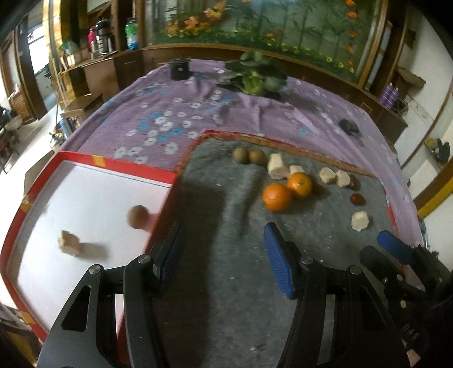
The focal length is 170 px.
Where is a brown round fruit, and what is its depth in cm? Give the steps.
Location: (257, 156)
Opposite edges: (249, 157), (267, 157)
Span in the image = 267 - 249 = 18 px
True span ≈ 2.6 cm
Depth = focal length · true span / span in the image = 170 · 2.6 / 18 = 24.6 cm
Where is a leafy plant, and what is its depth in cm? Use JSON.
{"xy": [257, 74], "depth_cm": 35.1}
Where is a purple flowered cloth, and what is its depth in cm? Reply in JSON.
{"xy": [151, 122], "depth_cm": 30.5}
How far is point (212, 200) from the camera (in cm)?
21.0
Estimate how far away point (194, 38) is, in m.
0.935
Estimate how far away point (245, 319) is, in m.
0.133
